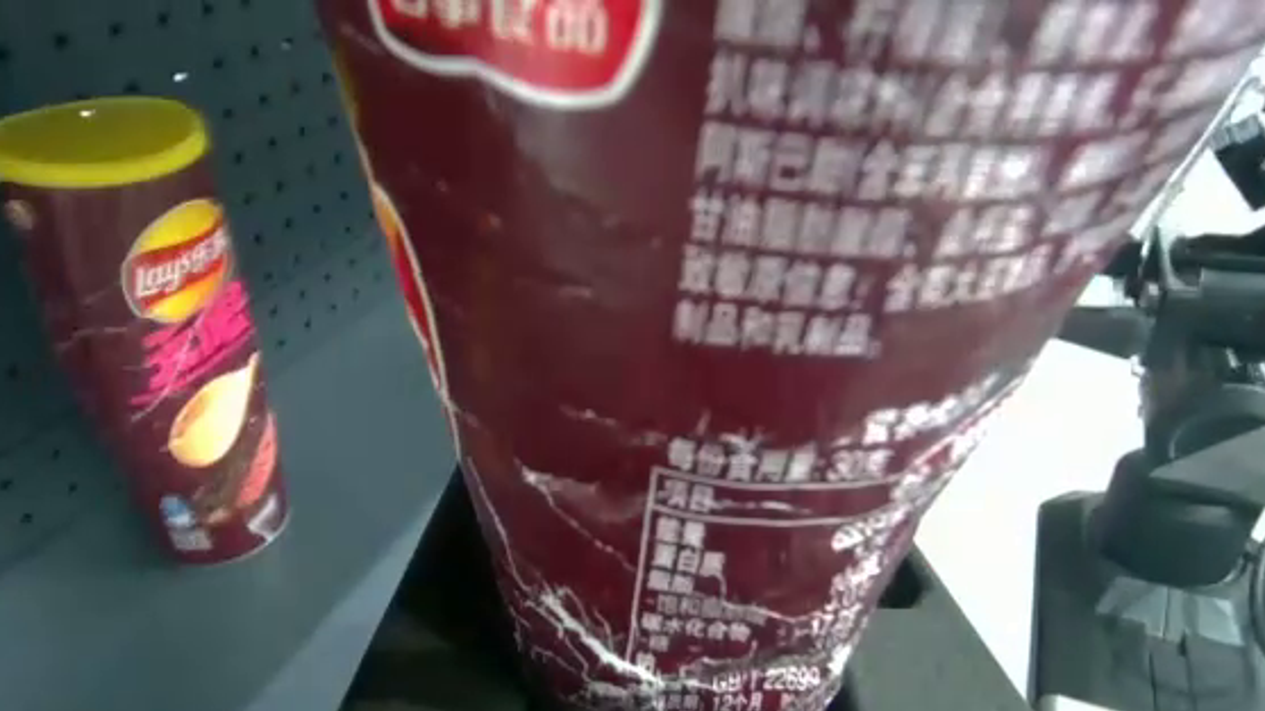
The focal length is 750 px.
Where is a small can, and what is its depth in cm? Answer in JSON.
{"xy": [146, 341], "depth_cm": 28.2}
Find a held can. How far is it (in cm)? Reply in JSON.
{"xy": [771, 389], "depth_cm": 4.5}
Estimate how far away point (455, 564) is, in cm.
8.6
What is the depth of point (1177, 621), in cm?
47.4
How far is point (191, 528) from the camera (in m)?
0.342
